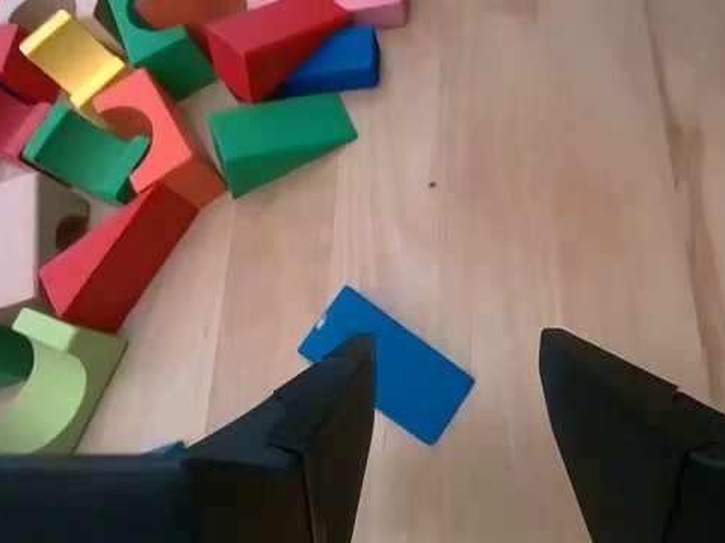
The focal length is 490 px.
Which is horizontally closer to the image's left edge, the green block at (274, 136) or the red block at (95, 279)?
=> The red block.
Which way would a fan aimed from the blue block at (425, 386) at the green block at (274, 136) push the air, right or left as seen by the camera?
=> Left.
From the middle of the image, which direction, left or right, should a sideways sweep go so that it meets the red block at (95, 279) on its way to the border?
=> Left.
